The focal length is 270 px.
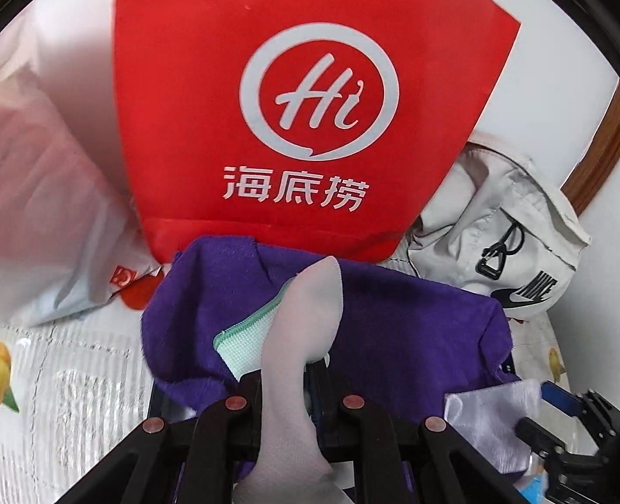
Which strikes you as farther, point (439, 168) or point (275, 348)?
point (439, 168)

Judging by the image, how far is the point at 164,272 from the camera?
20.6 cm

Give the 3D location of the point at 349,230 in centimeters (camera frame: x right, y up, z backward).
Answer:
(3.1, 1.8, -21.2)

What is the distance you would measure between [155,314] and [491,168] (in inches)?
10.95

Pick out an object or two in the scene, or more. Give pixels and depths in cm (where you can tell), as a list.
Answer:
- green cuff (248, 345): 11.9 cm
- purple towel (405, 328): 23.2 cm
- white plastic bag (22, 198)
- red paper bag (309, 111): 13.1 cm
- pouch (491, 420): 16.8 cm

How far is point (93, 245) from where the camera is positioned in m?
0.145

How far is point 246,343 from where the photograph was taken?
0.120 metres

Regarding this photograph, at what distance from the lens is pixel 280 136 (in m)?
0.141

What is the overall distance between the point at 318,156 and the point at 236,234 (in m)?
0.086

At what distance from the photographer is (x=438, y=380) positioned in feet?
0.674

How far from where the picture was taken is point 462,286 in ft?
0.818

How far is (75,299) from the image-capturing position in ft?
0.443

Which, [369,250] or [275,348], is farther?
[369,250]

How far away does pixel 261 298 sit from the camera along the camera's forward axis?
0.647ft

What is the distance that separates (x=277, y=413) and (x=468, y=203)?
238 mm

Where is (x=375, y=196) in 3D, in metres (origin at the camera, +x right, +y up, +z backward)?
(0.047, 0.041, -0.187)

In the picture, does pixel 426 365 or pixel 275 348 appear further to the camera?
pixel 426 365

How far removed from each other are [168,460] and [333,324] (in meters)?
0.085
